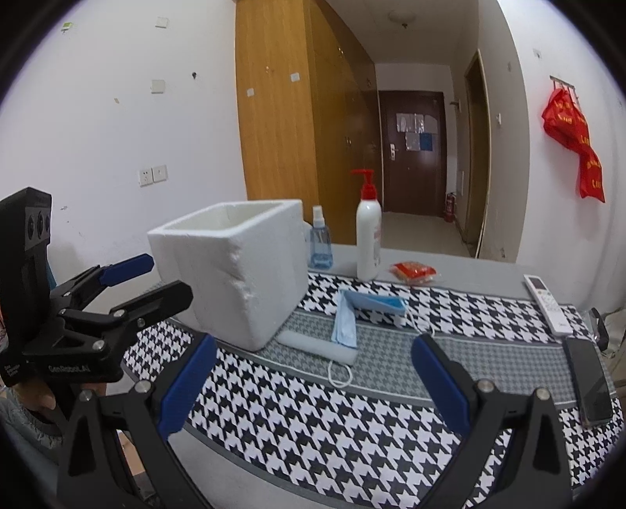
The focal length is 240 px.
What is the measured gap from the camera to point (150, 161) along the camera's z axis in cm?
94.7

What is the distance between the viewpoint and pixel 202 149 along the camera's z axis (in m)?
1.239

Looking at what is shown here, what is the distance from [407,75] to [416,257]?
3792 millimetres

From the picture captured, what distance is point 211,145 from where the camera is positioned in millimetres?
1301

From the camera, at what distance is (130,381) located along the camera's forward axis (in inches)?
9.13

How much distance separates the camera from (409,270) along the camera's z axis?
0.415 m

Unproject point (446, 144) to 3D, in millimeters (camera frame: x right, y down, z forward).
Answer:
(2005, -1836, 2871)

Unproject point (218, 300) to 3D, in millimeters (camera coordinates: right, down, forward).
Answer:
(-113, 41, 270)

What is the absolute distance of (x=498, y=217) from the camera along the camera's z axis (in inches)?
51.87

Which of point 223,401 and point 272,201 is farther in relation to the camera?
point 272,201

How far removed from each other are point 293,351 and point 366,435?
14.6 centimetres

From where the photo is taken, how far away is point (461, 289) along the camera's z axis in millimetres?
378

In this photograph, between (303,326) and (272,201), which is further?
(272,201)

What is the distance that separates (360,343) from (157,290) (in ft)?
0.820

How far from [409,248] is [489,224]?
975 millimetres

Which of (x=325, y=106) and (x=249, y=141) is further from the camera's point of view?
(x=249, y=141)

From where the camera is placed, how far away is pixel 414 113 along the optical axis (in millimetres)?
2867

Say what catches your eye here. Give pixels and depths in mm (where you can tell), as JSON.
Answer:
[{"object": "houndstooth cloth", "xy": [313, 415], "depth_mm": 207}, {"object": "blue face masks", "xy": [346, 322], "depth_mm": 312}, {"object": "red packet", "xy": [414, 272], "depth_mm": 405}, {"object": "white remote", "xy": [547, 303]}, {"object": "white pump bottle", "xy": [367, 235], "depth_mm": 395}, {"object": "small blue spray bottle", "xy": [321, 244], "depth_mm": 480}]
